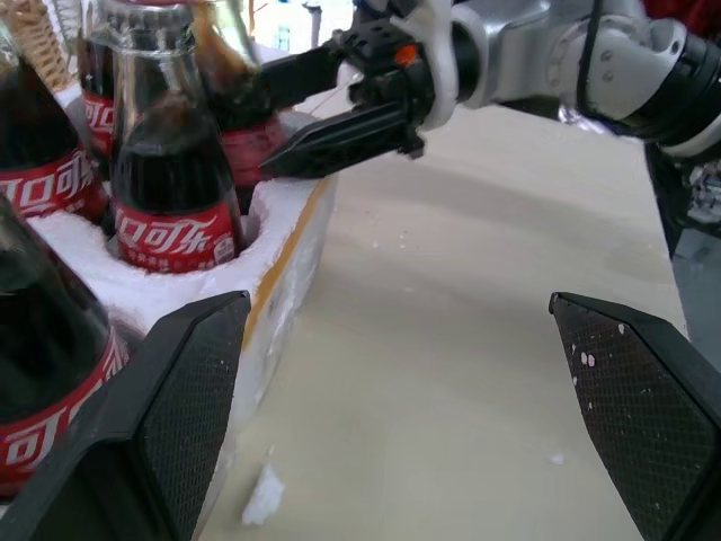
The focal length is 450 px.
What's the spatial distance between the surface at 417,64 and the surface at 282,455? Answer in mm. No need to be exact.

208 millimetres

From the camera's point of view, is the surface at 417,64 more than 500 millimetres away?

no

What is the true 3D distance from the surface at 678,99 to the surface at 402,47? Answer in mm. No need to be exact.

157 millimetres

